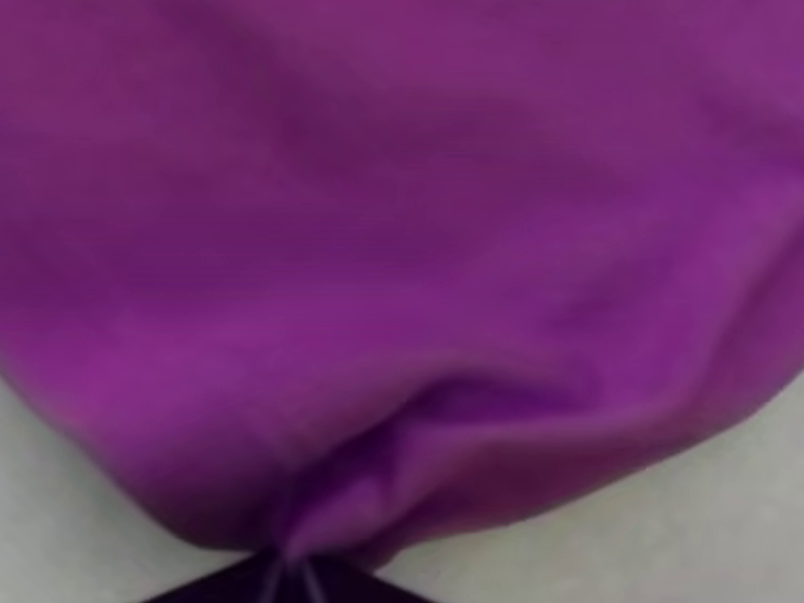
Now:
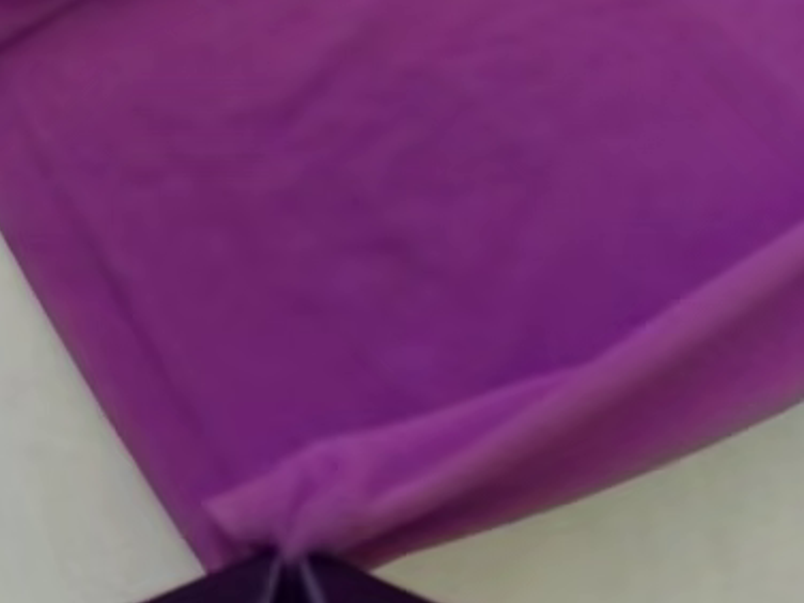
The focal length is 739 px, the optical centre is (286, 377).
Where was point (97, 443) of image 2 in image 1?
out of view
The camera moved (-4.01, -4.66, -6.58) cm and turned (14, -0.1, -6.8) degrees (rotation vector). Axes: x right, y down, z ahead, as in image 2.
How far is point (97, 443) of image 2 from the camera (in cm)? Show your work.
Match in image 1: out of view, so can't triangulate
Depth by eye ≈ 17.2 cm
